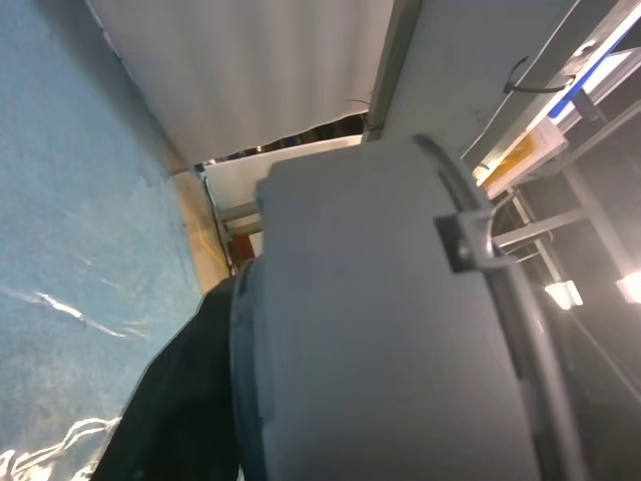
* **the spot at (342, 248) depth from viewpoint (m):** 0.06
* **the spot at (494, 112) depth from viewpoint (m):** 0.41
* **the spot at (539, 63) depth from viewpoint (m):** 0.34
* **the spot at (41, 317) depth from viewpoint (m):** 0.20
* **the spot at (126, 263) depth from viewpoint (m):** 0.34
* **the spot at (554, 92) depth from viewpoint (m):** 0.36
